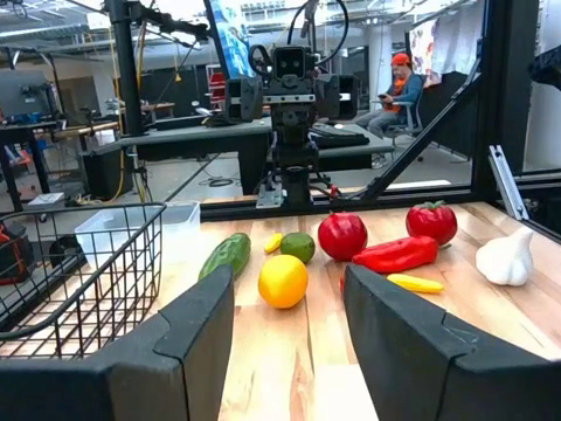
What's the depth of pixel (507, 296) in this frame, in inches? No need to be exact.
17 inches
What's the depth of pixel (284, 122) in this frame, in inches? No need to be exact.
23 inches
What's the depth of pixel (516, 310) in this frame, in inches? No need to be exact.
16 inches
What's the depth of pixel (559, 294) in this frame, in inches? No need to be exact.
17 inches
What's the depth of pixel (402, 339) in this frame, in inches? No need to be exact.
3 inches
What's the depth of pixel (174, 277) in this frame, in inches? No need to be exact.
22 inches
